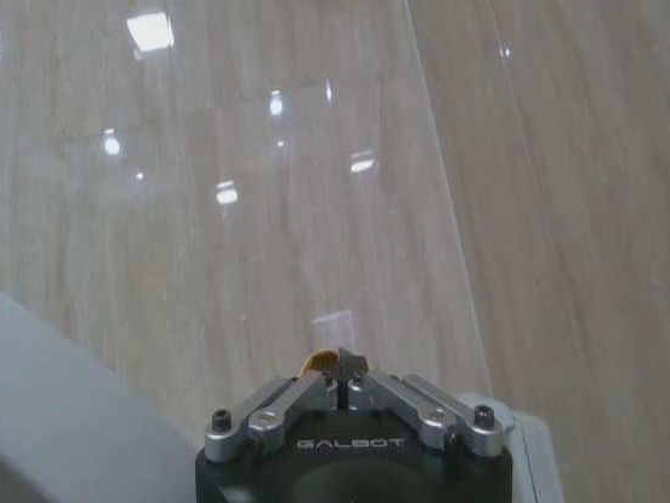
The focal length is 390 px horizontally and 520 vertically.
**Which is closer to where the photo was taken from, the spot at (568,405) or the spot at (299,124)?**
The spot at (568,405)

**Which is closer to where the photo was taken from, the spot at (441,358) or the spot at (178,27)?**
The spot at (441,358)

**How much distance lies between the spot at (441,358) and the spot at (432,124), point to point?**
Around 31.9 cm

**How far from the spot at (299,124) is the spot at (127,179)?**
Around 32.5 cm

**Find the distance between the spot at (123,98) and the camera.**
Around 72.6 cm

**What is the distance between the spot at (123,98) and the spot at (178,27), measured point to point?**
Around 15.0 cm

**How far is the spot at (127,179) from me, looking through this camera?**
Around 69.9 cm

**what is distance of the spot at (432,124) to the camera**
Around 72.8 cm

